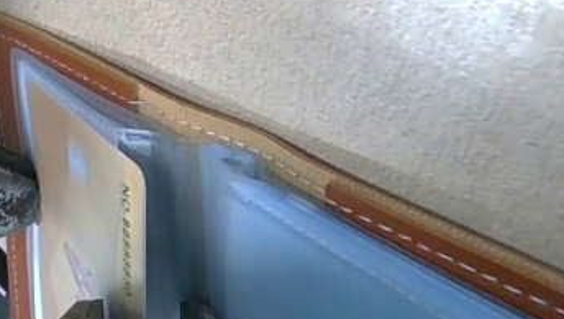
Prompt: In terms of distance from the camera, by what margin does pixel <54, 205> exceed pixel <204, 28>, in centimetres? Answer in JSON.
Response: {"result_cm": 3.8}

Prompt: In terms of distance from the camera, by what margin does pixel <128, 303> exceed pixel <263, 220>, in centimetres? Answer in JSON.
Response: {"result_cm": 2.5}

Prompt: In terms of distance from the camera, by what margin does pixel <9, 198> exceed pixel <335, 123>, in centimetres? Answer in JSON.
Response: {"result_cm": 4.7}

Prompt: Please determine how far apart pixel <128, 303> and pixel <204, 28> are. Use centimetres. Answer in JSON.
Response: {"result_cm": 6.0}

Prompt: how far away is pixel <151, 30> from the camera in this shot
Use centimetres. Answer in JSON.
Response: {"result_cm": 12.8}

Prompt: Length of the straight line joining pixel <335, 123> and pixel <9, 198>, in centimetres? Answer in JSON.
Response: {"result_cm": 8.6}

